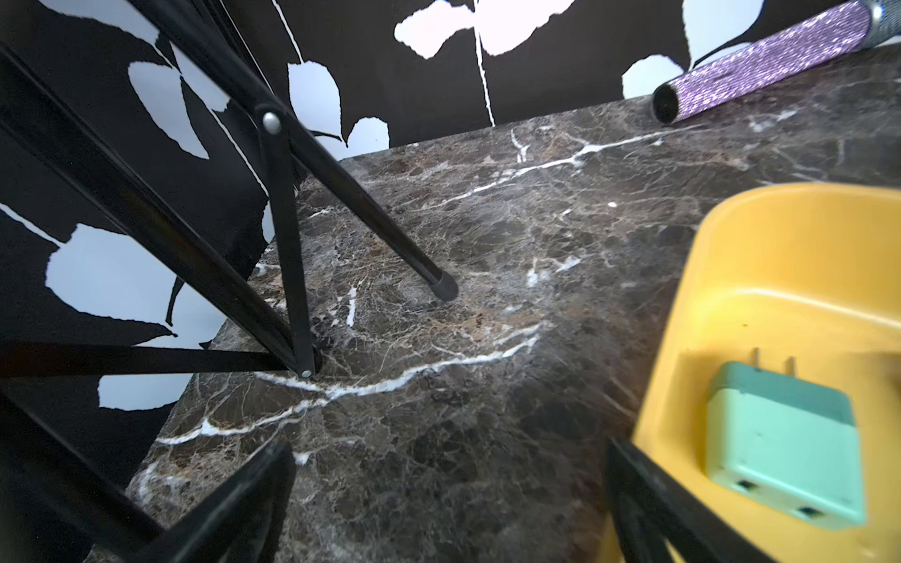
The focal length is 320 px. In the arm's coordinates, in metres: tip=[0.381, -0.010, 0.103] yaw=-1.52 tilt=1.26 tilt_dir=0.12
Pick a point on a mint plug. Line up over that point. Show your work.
Mint plug: at (780, 439)
Going straight down, the gripper lands at: (485, 513)
Offset right in the picture ≈ 0.130 m
Offset up in the picture ≈ 0.016 m
Picture right, in the arm's axes = (cos(yaw), sin(yaw)) = (cos(-1.52), sin(-1.52)) = (0.051, -0.999)
Picture up, in the arm's axes = (-sin(yaw), cos(yaw)) = (0.999, 0.051)
Move = offset right × picture right + offset up × picture up = 0.130 × (0.051, -0.999) + 0.016 × (0.999, 0.051) = (0.023, -0.129) m
Target = tip + move = (0.381, -0.010) + (0.023, -0.129) = (0.404, -0.139) m
Distance to move = √(0.023² + (-0.129)²) = 0.131 m
Lined up to begin with (within 0.02 m)? 0.131 ≥ 0.02, so no
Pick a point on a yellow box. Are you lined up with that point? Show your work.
Yellow box: at (780, 245)
Going straight down, the gripper lands at: (485, 513)
Offset right in the picture ≈ 0.178 m
Offset up in the picture ≈ 0.102 m
Picture right, in the arm's axes = (cos(yaw), sin(yaw)) = (cos(-1.52), sin(-1.52)) = (0.051, -0.999)
Picture up, in the arm's axes = (-sin(yaw), cos(yaw)) = (0.999, 0.051)
Move = offset right × picture right + offset up × picture up = 0.178 × (0.051, -0.999) + 0.102 × (0.999, 0.051) = (0.111, -0.173) m
Target = tip + move = (0.381, -0.010) + (0.111, -0.173) = (0.492, -0.183) m
Distance to move = √(0.111² + (-0.173)²) = 0.206 m
Lined up (within 0.02 m)? 0.206 ≥ 0.02, so no
